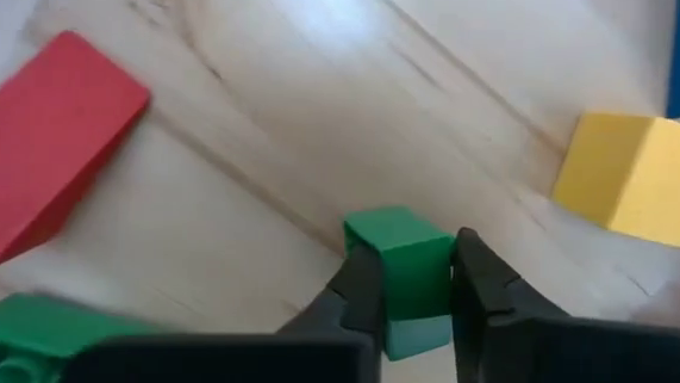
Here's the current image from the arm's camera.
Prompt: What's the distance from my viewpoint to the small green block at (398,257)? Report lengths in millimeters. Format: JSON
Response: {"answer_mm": 91}

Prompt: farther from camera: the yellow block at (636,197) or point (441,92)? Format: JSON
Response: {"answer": "point (441,92)"}

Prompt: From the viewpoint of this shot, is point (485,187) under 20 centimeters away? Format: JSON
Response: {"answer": true}

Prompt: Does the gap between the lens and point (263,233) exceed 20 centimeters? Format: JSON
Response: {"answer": false}

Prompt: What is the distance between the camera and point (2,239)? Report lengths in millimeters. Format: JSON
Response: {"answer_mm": 108}

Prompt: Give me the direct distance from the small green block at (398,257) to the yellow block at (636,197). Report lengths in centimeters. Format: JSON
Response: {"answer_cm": 6.3}

